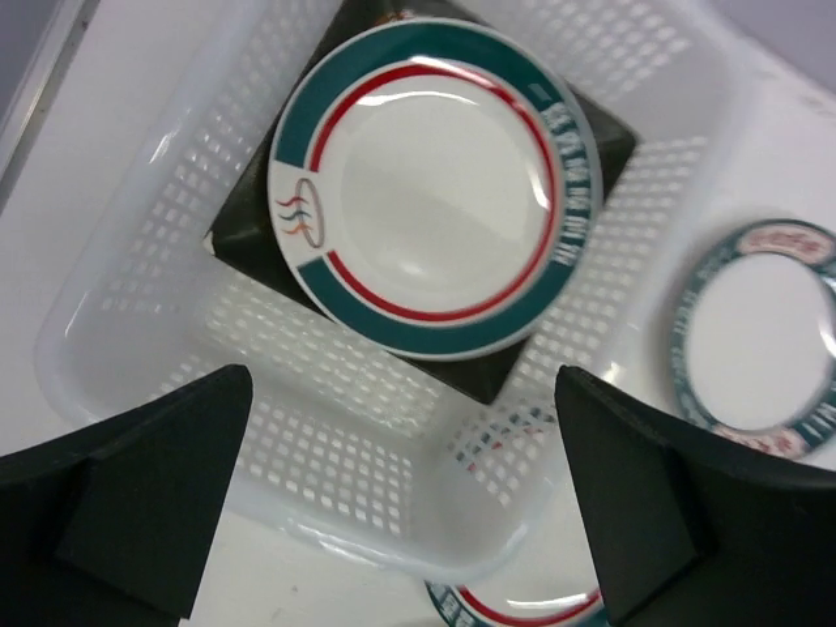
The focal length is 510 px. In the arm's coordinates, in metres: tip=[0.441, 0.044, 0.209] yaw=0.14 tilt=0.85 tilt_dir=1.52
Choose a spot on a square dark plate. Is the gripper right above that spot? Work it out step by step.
Square dark plate: pixel (486, 372)
Spot straight below the gripper: (358, 335)
Offset right in the image ~ 0.081 m
Offset up in the image ~ -0.027 m
Image right, in the arm's axes = (cos(yaw), sin(yaw)) = (cos(0.14), sin(0.14)) = (0.990, 0.140)
Image up, in the arm's axes = (-sin(yaw), cos(yaw)) = (-0.140, 0.990)
Move = offset right * image right + offset up * image up = 0.081 * (0.990, 0.140) + (-0.027) * (-0.140, 0.990) = (0.084, -0.015) m
New position = tip + move = (0.441, 0.044) + (0.084, -0.015) = (0.525, 0.029) m
Distance to move = sqrt(0.084**2 + (-0.015)**2) = 0.085 m
Lined up (within 0.02 m)? 0.085 >= 0.02, so no
